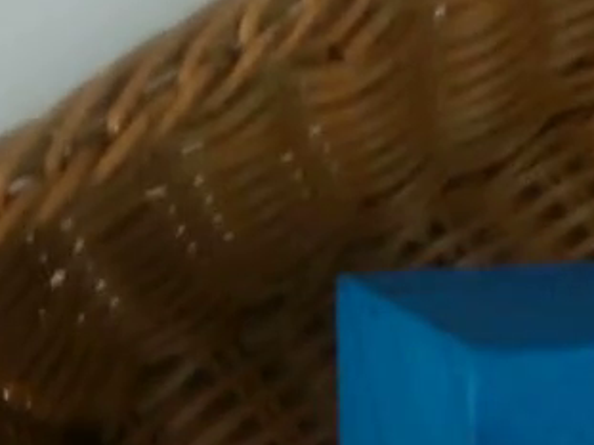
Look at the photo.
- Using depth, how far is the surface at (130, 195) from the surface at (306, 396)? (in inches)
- 2.2 in.
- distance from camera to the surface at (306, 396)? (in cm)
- 21.2 cm.
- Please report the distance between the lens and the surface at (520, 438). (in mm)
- 91 mm.
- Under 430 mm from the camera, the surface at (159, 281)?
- Yep.
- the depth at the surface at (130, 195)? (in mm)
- 179 mm.
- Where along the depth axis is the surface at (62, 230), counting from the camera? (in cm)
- 17.6 cm.
